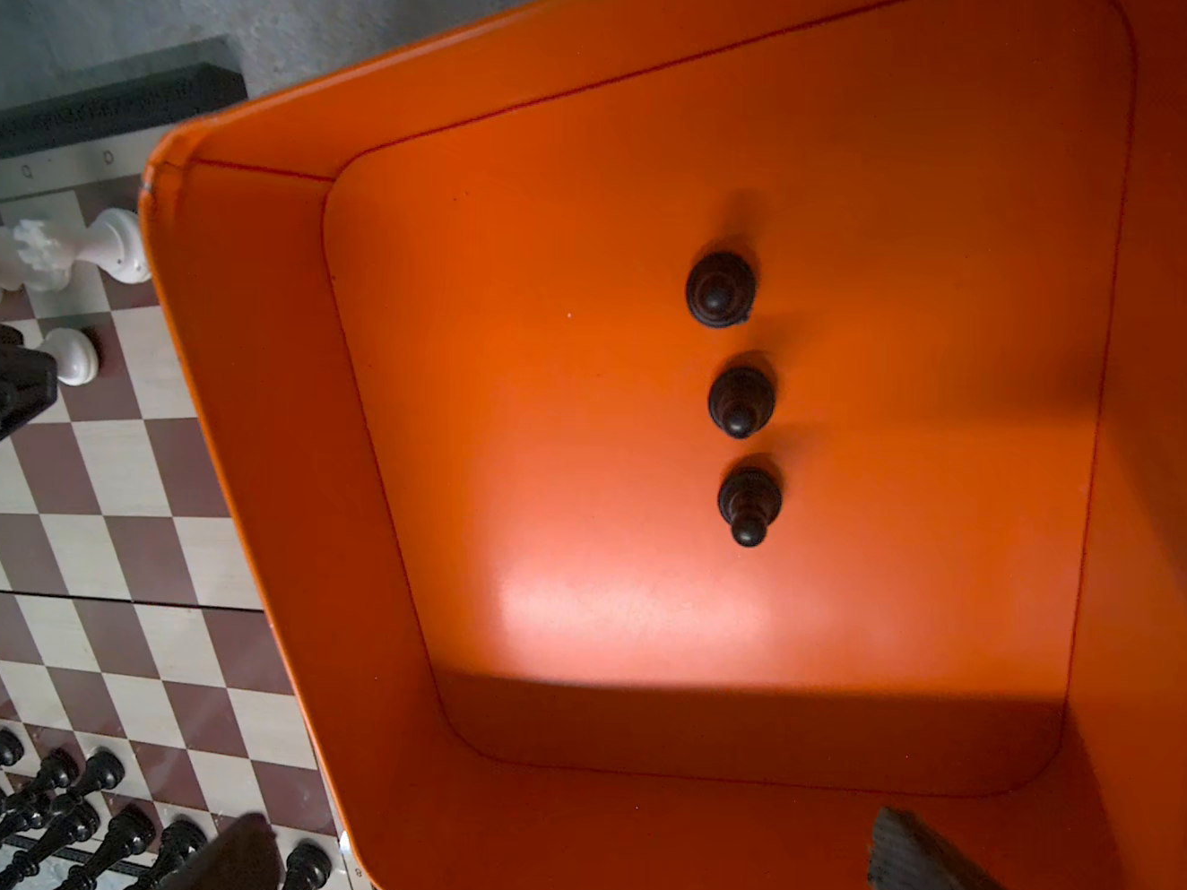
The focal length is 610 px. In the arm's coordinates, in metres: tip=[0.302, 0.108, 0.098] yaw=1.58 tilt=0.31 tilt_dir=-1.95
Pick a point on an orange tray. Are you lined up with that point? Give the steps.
Orange tray: pixel (1034, 178)
Going straight down, the gripper lands at: (652, 580)
Gap right in the image ≈ 0.072 m
Gap up in the image ≈ 0.095 m
Image right, in the arm's axes = (cos(yaw), sin(yaw)) = (cos(1.58), sin(1.58)) = (-0.009, 1.000)
Image up, in the arm's axes = (-sin(yaw), cos(yaw)) = (-1.000, -0.009)
Move = gap right · image right + gap up · image up = 0.072 · (-0.009, 1.000) + 0.095 · (-1.000, -0.009) = (-0.096, 0.071) m
Goal = tip + move = (0.302, 0.108) + (-0.096, 0.071) = (0.206, 0.179) m
Length of the move = √((-0.096)² + 0.071²) = 0.119 m
Lined up (within 0.02 m)? 0.119 ≥ 0.02, so no
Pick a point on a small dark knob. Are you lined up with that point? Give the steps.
Small dark knob: pixel (747, 492)
Going straight down, the gripper lands at: (652, 580)
Gap right in the image ≈ 0.023 m
Gap up in the image ≈ 0.031 m
Image right, in the arm's axes = (cos(yaw), sin(yaw)) = (cos(1.58), sin(1.58)) = (-0.009, 1.000)
Image up, in the arm's axes = (-sin(yaw), cos(yaw)) = (-1.000, -0.009)
Move = gap right · image right + gap up · image up = 0.023 · (-0.009, 1.000) + 0.031 · (-1.000, -0.009) = (-0.031, 0.023) m
Goal = tip + move = (0.302, 0.108) + (-0.031, 0.023) = (0.271, 0.131) m
Length of the move = √((-0.031)² + 0.023²) = 0.039 m
Lined up (within 0.02 m)? 0.039 ≥ 0.02, so no
